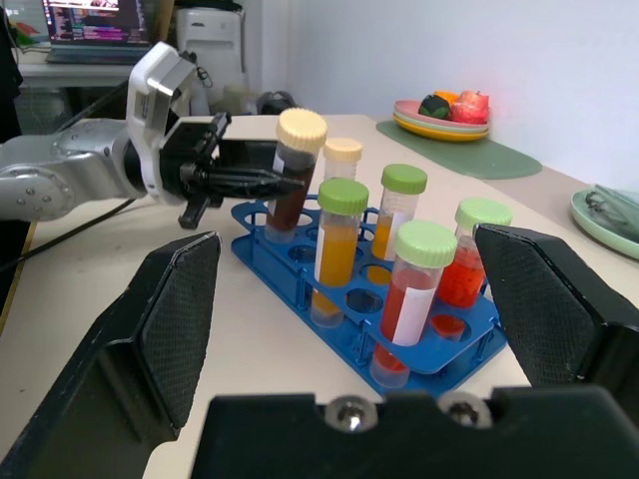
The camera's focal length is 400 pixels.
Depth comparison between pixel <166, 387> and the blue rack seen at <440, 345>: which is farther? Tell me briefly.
the blue rack seen at <440, 345>
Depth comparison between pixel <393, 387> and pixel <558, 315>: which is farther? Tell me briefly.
pixel <393, 387>
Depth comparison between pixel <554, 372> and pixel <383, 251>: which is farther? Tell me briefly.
pixel <383, 251>
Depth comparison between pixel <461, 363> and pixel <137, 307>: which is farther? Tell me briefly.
pixel <461, 363>
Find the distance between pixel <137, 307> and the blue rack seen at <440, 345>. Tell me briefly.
Best guess: 21.9 cm.
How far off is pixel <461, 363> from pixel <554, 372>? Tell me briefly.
roughly 23.4 cm
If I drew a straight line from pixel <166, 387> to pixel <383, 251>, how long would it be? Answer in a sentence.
My estimate is 26.8 cm.
